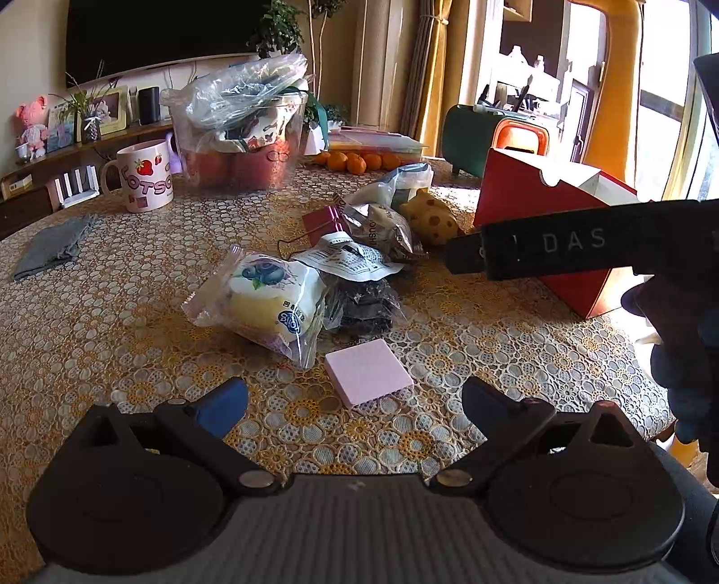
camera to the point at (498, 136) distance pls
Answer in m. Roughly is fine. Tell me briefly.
0.51 m or so.

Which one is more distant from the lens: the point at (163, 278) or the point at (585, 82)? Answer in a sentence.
That's the point at (585, 82).

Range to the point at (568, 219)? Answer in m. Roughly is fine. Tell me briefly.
Depth: 0.10 m.

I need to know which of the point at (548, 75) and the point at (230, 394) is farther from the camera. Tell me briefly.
Farther: the point at (548, 75)

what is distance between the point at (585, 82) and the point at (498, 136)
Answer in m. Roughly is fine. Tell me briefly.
Somewhere around 2.45 m.

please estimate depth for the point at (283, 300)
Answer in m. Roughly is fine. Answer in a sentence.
It's roughly 0.20 m from the lens.

